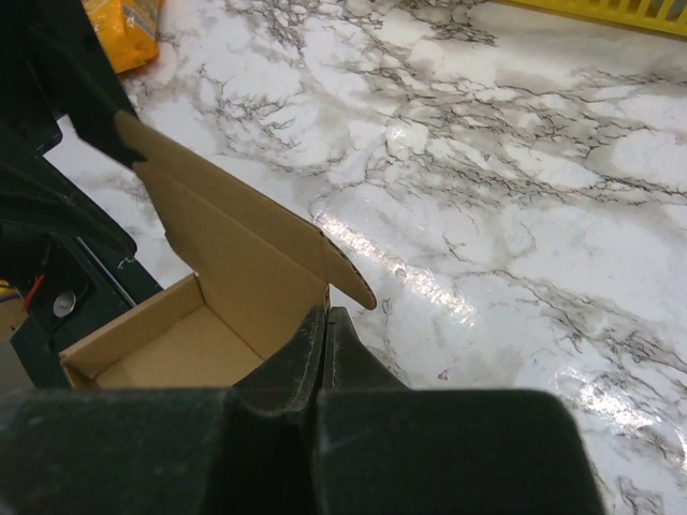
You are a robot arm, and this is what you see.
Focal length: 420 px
How much farther from the camera is the surface at (457, 153) than the surface at (659, 252) in centimeters? -> 7.4 cm
Along the viewing direction, how far away is the surface at (389, 341) in centimeters? -> 33.0 cm
Give me the depth of the surface at (209, 315). (in centimeters) -> 26.1 cm
Can you see whether the surface at (78, 156) or the surface at (326, 90) is farther from the camera? -> The surface at (78, 156)
At what distance from the camera does the surface at (319, 155) appear in centimeters? -> 41.0 cm
So how far is the surface at (389, 341) from the surface at (326, 90) in centimeters? -> 26.6 cm
